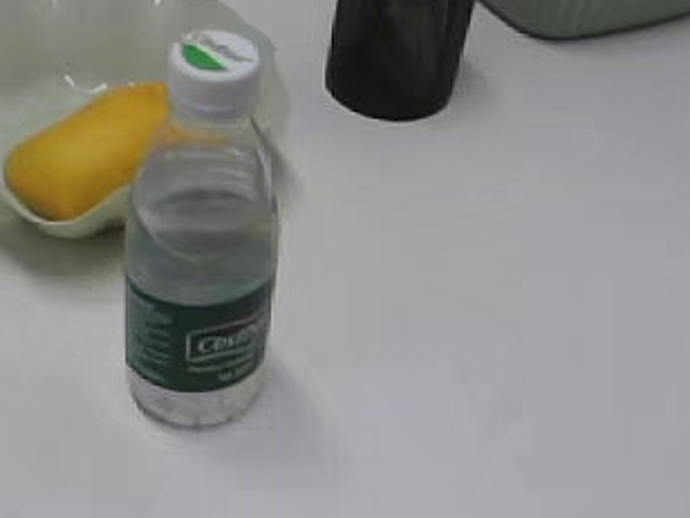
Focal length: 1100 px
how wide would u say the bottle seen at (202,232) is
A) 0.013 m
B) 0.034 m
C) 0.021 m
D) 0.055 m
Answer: D) 0.055 m
